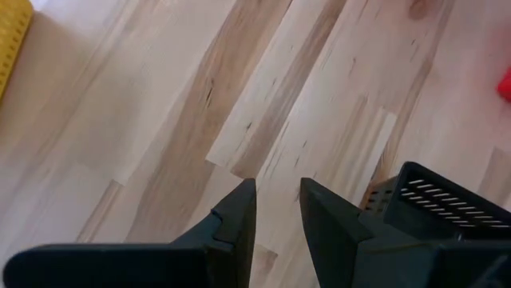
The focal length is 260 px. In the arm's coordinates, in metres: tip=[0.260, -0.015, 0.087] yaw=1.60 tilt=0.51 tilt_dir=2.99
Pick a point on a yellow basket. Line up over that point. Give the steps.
Yellow basket: at (20, 18)
Where the gripper would land: (258, 189)
Gap right in the image ≈ -0.183 m
Gap up in the image ≈ 0.129 m
Image right, in the arm's axes = (cos(yaw), sin(yaw)) = (cos(1.60), sin(1.60)) = (-0.029, 1.000)
Image up, in the arm's axes = (-sin(yaw), cos(yaw)) = (-1.000, -0.029)
Move = gap right × image right + gap up × image up = -0.183 × (-0.029, 1.000) + 0.129 × (-1.000, -0.029) = (-0.124, -0.187) m
Target = tip + move = (0.260, -0.015) + (-0.124, -0.187) = (0.136, -0.202) m
Length of the move = √((-0.124)² + (-0.187)²) = 0.224 m
Lined up before moving (within 0.02 m)? 0.224 ≥ 0.02, so no
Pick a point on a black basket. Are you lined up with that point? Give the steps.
Black basket: at (421, 203)
Where the gripper would land: (258, 189)
Gap right in the image ≈ 0.132 m
Gap up in the image ≈ -0.013 m
Image right, in the arm's axes = (cos(yaw), sin(yaw)) = (cos(1.60), sin(1.60)) = (-0.029, 1.000)
Image up, in the arm's axes = (-sin(yaw), cos(yaw)) = (-1.000, -0.029)
Move = gap right × image right + gap up × image up = 0.132 × (-0.029, 1.000) + (-0.013) × (-1.000, -0.029) = (0.009, 0.132) m
Target = tip + move = (0.260, -0.015) + (0.009, 0.132) = (0.269, 0.117) m
Length of the move = √(0.009² + 0.132²) = 0.132 m
Lined up (within 0.02 m)? 0.132 ≥ 0.02, so no
